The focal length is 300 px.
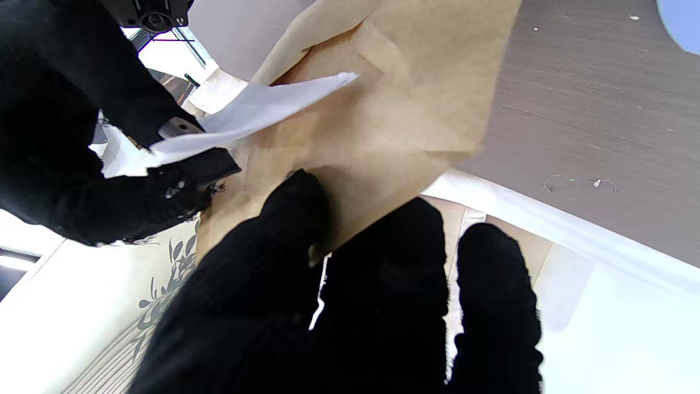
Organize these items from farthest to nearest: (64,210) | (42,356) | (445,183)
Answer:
(42,356) → (445,183) → (64,210)

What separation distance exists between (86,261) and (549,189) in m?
1.056

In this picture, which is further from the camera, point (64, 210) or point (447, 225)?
point (447, 225)

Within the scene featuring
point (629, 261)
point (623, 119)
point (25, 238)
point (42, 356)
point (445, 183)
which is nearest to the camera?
point (623, 119)

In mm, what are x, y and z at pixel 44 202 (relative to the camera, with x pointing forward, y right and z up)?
(98, -97, 0)

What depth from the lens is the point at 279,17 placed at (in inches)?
20.62

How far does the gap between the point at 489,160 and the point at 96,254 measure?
3.175 ft

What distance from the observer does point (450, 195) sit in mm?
518

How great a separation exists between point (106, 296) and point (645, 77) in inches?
38.96

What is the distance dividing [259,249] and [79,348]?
0.840 m

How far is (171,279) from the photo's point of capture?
26.97 inches

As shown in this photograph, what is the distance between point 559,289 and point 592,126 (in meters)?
0.214

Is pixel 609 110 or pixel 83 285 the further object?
pixel 83 285

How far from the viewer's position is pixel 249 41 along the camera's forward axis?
0.681 metres

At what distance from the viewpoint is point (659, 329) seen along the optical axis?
0.339 meters

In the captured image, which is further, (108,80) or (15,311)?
(15,311)

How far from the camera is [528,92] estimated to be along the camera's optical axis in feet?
1.068

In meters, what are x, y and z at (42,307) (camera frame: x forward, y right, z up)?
(0.746, -0.754, -0.267)

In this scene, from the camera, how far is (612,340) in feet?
1.138

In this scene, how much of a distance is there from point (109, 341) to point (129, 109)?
744 millimetres

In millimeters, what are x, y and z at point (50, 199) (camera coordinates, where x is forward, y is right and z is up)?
(98, -96, 1)

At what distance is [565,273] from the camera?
0.400m

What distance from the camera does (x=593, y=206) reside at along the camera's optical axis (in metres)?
0.396
